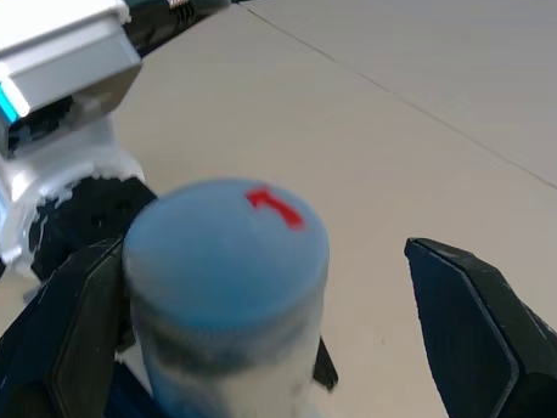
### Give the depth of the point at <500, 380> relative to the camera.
8.2 cm.

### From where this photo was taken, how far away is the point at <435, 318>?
10.8 cm.

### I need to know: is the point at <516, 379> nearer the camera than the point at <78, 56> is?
Yes.

